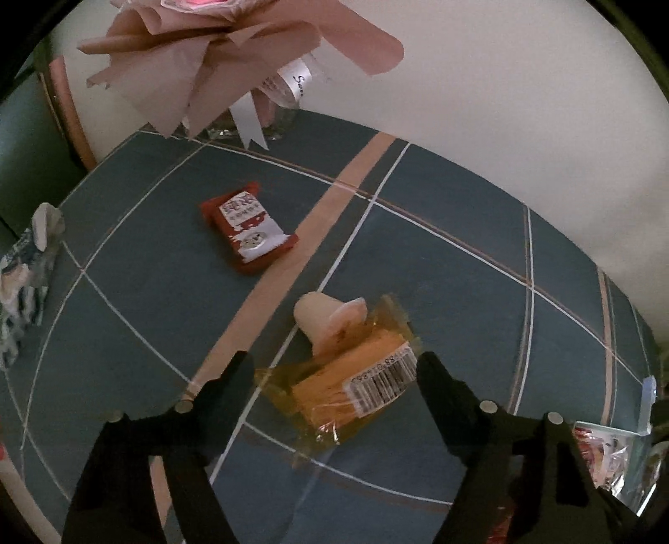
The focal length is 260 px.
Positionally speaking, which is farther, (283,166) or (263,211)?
(283,166)

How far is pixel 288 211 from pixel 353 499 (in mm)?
238

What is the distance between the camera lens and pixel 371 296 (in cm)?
19.5

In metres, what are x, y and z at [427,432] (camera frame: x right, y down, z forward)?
(0.067, 0.104, 0.151)

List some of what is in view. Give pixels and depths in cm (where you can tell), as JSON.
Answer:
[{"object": "small jelly cup", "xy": [324, 320], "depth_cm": 14.8}, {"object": "pink paper flower bouquet", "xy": [218, 55]}]

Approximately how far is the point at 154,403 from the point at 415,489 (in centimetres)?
19.4

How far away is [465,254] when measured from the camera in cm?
22.7

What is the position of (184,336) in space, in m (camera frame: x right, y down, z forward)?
(-0.109, 0.038, 0.164)

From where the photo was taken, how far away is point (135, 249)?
19.3 centimetres

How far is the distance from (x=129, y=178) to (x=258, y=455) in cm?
35.0

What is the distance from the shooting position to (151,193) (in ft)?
0.742

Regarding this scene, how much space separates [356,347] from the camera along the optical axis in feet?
0.464

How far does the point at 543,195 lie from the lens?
265mm

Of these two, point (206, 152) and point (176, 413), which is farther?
point (206, 152)

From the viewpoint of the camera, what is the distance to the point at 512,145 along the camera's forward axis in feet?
0.797

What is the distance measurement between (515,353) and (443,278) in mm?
99

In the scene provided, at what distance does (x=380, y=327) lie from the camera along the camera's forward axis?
6.20 inches

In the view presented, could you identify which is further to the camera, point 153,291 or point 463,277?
point 463,277
